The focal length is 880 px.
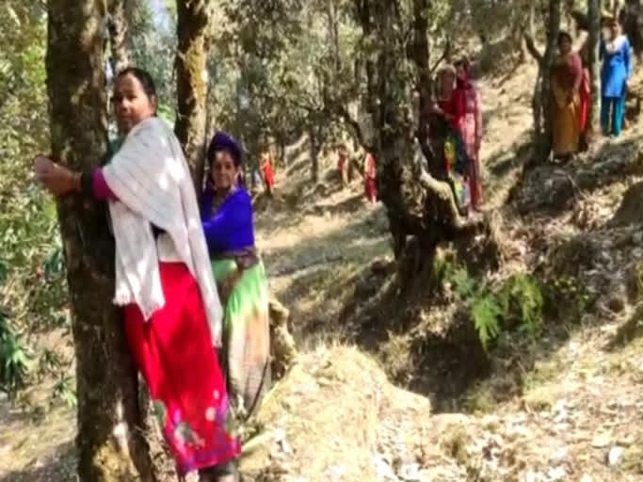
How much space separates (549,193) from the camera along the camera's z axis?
9.38 m

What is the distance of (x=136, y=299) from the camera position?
2940 millimetres

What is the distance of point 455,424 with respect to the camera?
15.5 feet

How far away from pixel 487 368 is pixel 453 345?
2.42 ft

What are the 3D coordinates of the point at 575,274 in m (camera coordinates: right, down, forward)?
(2.21, 0.29, 7.65)

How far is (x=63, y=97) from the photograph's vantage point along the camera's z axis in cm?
300

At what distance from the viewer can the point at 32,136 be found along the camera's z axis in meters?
8.34

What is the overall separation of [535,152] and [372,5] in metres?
3.59

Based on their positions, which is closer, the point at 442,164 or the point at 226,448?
the point at 226,448

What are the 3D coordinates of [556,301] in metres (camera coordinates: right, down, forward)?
(2.00, 0.52, 7.47)

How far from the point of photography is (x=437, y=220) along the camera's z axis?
9.14 meters

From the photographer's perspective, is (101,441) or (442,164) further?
(442,164)

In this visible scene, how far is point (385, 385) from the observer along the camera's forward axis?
5.22 m

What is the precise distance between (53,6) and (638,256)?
548 centimetres

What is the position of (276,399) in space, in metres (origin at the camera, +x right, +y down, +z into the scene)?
(-0.23, 0.81, 4.49)

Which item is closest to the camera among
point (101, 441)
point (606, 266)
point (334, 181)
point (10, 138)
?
point (101, 441)

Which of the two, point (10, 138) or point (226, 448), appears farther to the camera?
point (10, 138)

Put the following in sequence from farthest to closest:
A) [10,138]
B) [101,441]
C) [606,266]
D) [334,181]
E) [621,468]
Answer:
[334,181] → [10,138] → [606,266] → [621,468] → [101,441]

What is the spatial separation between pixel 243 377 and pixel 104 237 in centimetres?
153

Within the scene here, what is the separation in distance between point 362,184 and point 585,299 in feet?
49.8

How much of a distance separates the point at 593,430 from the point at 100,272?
106 inches

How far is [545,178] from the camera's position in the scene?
32.5ft

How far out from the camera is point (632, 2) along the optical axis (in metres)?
14.3
